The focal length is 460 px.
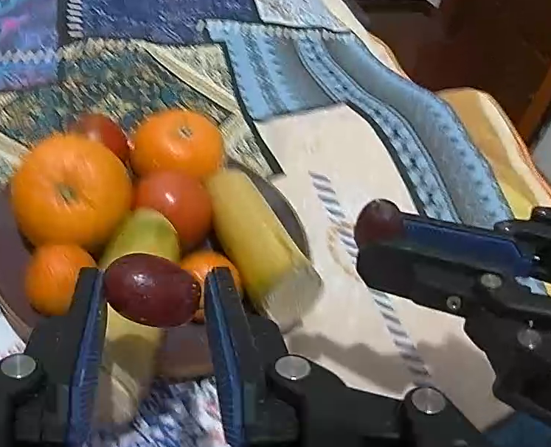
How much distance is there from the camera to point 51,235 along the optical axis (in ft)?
0.680

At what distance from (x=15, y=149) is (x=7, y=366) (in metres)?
0.265

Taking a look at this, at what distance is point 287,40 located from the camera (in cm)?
46.6

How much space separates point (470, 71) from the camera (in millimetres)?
1983

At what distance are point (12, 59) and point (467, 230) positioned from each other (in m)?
0.386

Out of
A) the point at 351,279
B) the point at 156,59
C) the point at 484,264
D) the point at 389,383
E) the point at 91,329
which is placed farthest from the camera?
the point at 156,59

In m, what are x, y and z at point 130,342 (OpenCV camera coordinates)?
(-0.052, 0.046, 0.160)

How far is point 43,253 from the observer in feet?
0.637

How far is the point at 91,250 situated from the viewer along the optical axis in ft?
0.720

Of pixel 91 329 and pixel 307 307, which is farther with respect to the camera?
pixel 307 307

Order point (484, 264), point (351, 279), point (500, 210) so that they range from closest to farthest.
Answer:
point (484, 264)
point (351, 279)
point (500, 210)

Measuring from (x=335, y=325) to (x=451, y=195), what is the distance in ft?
0.503

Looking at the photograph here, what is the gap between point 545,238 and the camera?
15.3 cm

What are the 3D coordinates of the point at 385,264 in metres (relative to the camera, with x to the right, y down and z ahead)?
(0.037, 0.014, 0.150)

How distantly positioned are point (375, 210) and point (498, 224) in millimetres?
54

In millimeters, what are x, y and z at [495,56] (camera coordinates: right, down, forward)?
(1068, -712, 1840)

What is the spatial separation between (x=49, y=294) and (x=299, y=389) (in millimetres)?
152

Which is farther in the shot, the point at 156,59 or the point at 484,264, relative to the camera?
the point at 156,59

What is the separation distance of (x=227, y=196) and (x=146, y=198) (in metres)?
0.049

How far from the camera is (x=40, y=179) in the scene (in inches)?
8.03

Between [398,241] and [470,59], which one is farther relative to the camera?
[470,59]

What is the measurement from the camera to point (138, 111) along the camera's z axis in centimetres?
34.1

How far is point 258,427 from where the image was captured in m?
0.075
